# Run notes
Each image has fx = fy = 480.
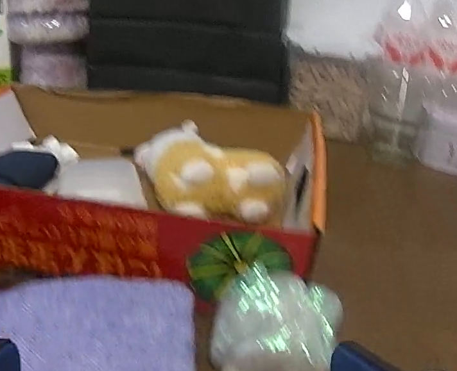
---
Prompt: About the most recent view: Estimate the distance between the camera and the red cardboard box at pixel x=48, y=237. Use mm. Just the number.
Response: 276

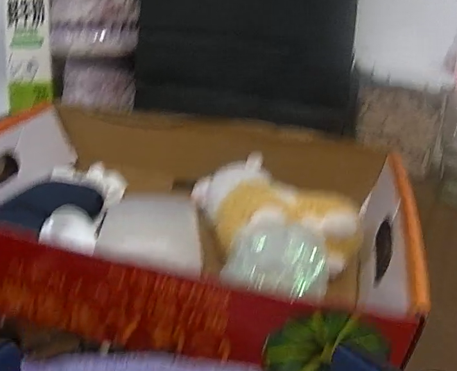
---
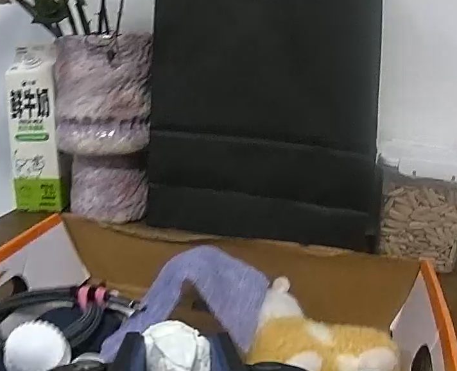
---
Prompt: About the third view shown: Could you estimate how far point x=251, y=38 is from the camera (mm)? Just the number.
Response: 488

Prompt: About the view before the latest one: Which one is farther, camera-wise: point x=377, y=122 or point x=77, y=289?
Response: point x=377, y=122

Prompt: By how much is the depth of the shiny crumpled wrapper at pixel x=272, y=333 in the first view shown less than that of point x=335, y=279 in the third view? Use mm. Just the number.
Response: 161

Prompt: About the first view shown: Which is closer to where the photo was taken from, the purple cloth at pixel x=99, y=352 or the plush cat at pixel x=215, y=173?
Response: purple cloth

